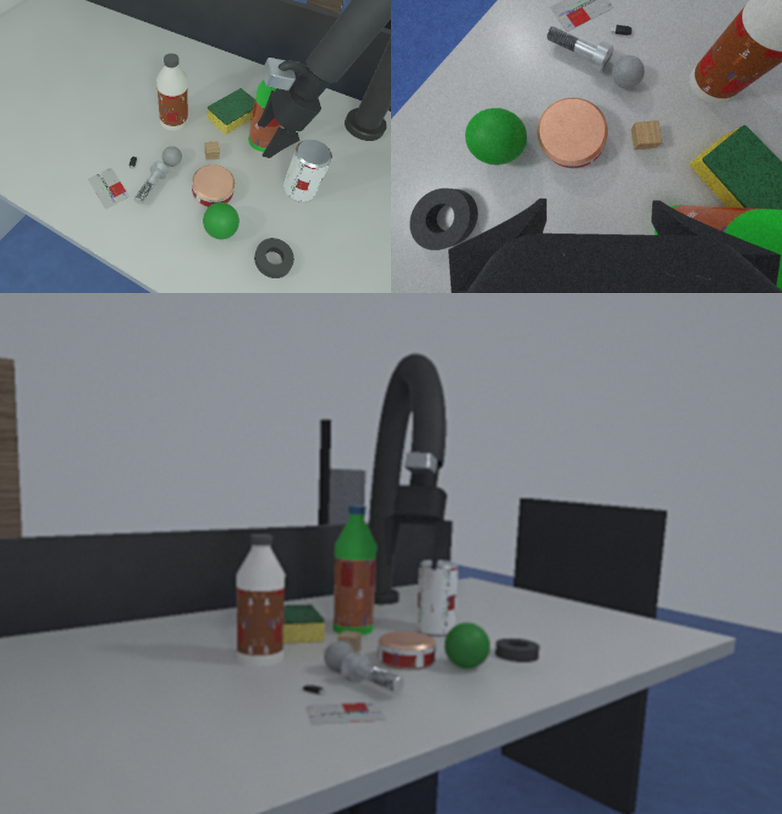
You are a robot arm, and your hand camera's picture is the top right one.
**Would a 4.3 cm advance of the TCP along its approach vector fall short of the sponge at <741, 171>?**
Yes

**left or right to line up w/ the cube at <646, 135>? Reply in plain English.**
Relative to my fingers, the cube at <646, 135> is on my right.

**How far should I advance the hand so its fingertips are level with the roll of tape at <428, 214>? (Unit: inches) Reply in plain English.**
Along where the gripper points, the separation between its tips and the roll of tape at <428, 214> is 3.9 in.

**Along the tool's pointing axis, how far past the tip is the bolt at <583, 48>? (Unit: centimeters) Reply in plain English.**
Depth-wise, along the approach, the bolt at <583, 48> lies in front of the fingers by 16.7 cm.

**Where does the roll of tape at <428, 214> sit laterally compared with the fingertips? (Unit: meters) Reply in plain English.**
The arm's lateral step to align the jaws with the roll of tape at <428, 214> is 0.190 m to the left.

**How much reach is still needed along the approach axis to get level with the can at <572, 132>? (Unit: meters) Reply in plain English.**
The can at <572, 132> lies ahead of the gripper tips, along the gripper axis, by 0.115 m.

